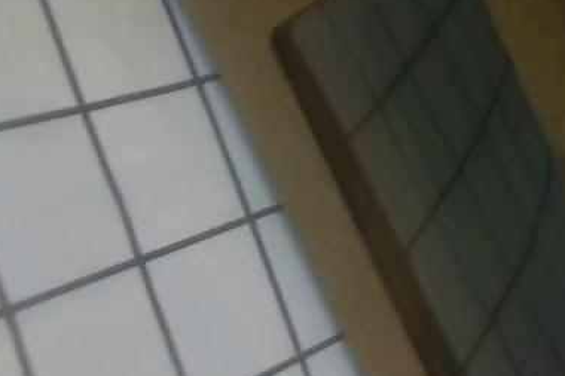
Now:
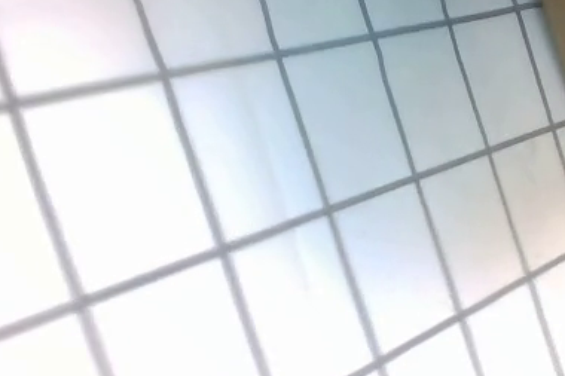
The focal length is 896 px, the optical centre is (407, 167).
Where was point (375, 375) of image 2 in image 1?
out of view
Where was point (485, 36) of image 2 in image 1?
[202, 259]
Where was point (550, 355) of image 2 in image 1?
out of view
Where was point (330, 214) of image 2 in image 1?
out of view
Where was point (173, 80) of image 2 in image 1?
out of view
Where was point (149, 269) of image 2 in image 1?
out of view
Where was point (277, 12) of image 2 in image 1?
out of view
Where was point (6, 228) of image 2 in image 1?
out of view
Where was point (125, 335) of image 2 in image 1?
out of view
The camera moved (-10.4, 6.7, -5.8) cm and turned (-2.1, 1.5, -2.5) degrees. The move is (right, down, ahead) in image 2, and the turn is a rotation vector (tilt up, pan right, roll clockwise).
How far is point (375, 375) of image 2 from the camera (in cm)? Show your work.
Match in image 1: out of view, so can't triangulate
Depth ≈ 28.5 cm
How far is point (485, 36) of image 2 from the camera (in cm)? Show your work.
Match in image 1: (202, 259)
Lens distortion: small
With the camera's turn undone = (202, 259) rotated by (2.1, -1.5, 2.5) degrees = (175, 217)
Disparity in x = 175 - 485 = -310 px
Pixels from centre = 175 - 407 = -232 px
Depth = (focal length * move right - pixels from centre * move ahead) / disparity = (896 * (-10.4) - (-232) * (-5.8)) / (-310) = (-9318.4 - 1345.6) / (-310) = -10664 / (-310) = 34.4 cm
